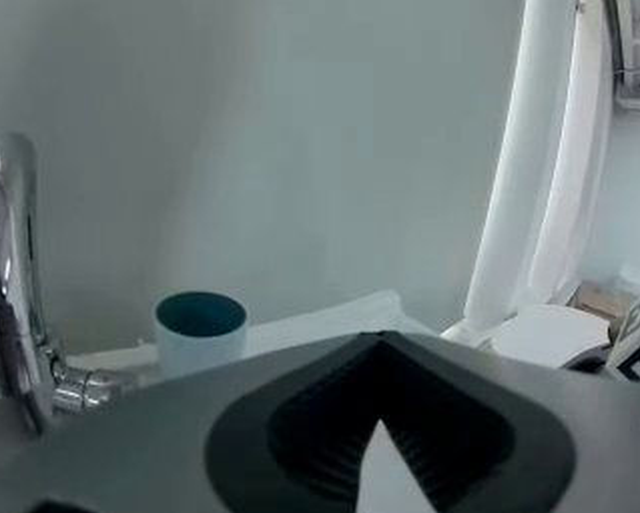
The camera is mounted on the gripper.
How distant is the cup at 199,327 from the surface at 382,233? Tell me briefly. Just about 0.483 m.
How far away does the surface at 259,109 sit from the point where this was shot? Answer in a sentence. That's 0.416 m.
Measure how far the surface at 376,131 and the surface at 498,59 are from each other. Tell me briefly. Roughly 0.658 m.
In this picture, how far from the camera is the cup at 199,327? Tell me briefly. Estimated at 0.291 m.
Estimate the camera's range to the surface at 366,221. Answer in a sentence. The surface at 366,221 sits about 0.638 m away.
Check whether the distance from the camera to the surface at 382,21 is below 0.25 m. No
